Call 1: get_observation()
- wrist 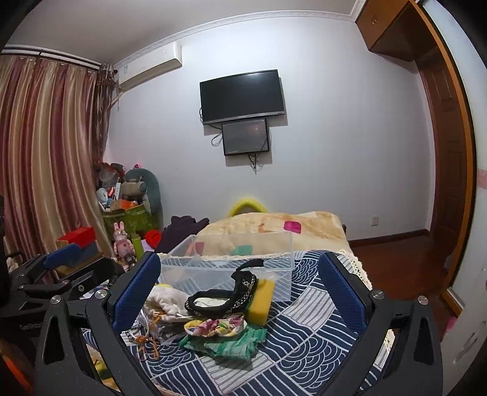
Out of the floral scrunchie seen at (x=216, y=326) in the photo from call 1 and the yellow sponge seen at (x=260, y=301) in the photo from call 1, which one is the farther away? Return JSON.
{"result": "yellow sponge"}

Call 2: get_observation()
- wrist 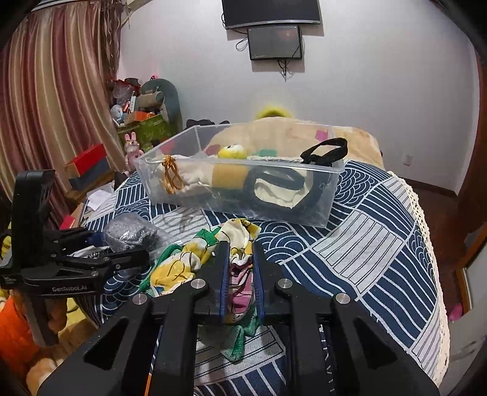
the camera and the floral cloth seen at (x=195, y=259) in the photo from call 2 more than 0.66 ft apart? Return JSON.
{"result": false}

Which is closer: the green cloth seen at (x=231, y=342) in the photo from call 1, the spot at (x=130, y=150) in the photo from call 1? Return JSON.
{"result": "green cloth seen at (x=231, y=342) in the photo from call 1"}

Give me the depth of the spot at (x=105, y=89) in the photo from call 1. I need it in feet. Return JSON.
{"result_ft": 5.1}

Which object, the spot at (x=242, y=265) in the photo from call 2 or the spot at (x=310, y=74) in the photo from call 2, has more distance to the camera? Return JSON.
{"result": "spot at (x=310, y=74) in the photo from call 2"}

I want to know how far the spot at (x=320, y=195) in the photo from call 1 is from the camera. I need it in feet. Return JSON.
{"result_ft": 5.1}

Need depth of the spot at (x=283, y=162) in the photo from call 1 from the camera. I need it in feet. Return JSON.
{"result_ft": 5.1}

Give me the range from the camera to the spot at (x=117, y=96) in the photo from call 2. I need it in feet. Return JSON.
{"result_ft": 4.7}

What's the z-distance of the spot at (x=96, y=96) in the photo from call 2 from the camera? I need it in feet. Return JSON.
{"result_ft": 3.8}

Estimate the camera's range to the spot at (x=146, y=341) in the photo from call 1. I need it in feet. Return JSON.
{"result_ft": 0.7}

